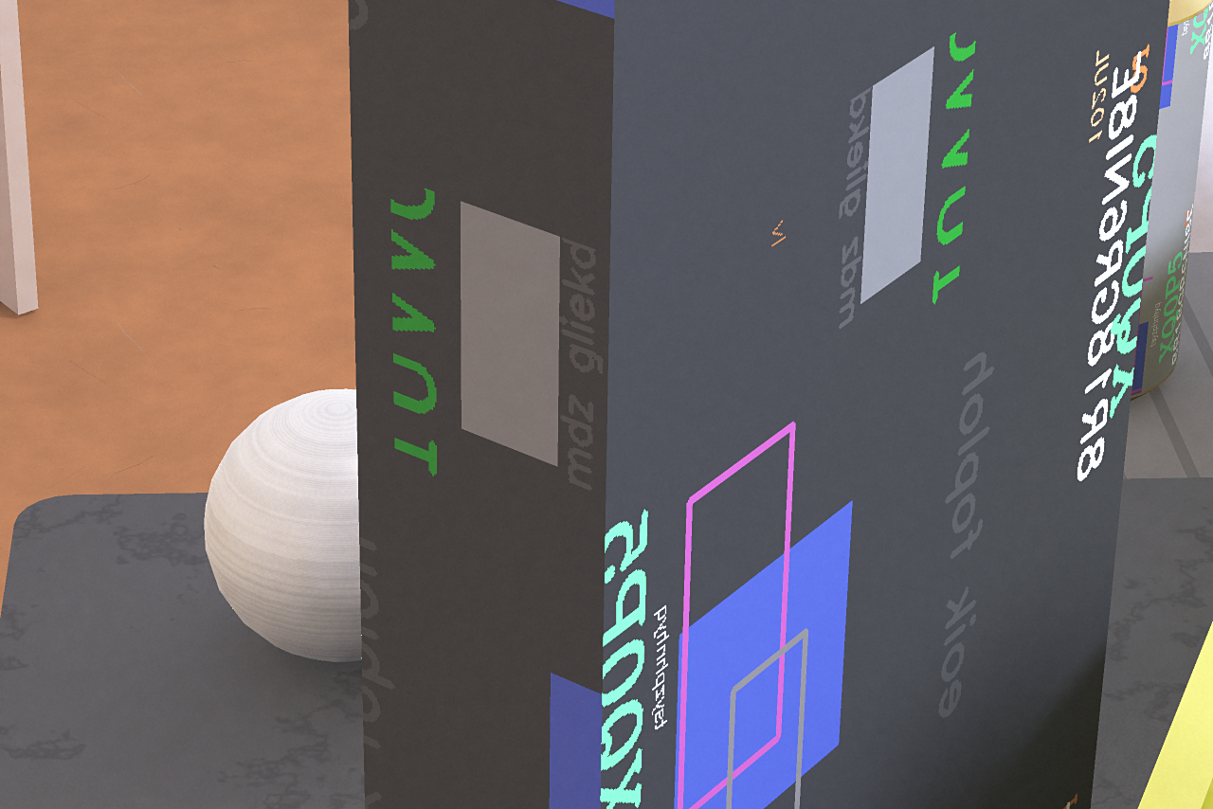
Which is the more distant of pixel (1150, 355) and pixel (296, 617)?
Pixel (1150, 355)
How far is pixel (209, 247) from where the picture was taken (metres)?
2.422 m
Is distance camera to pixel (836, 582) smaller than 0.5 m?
Nope
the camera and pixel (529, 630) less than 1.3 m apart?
Yep
